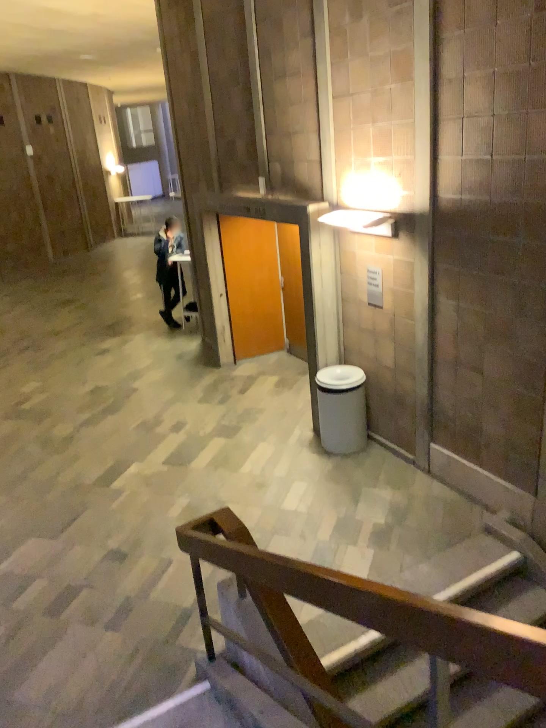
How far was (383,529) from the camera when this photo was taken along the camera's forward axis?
15.1ft

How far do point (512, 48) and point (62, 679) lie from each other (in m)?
4.53

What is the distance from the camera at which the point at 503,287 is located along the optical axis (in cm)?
404

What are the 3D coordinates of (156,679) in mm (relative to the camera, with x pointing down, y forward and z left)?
(1841, 3438, 656)

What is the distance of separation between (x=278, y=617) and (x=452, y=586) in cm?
184

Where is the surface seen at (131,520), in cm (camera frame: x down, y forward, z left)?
(134, 492, 115)

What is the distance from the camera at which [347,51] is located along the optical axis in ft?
15.4

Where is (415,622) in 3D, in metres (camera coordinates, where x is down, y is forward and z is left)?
(0.61, 1.38, -0.33)

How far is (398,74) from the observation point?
4395 mm

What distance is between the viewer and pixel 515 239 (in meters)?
3.86

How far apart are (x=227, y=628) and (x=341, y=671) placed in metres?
0.66

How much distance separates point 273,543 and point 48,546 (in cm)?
177

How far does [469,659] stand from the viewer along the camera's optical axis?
1.25m

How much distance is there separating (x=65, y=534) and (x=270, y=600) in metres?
2.79

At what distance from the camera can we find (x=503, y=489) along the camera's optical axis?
4457 mm

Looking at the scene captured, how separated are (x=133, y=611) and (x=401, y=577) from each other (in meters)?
1.81

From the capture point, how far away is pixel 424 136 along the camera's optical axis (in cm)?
427

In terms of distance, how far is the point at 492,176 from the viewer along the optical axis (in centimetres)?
389
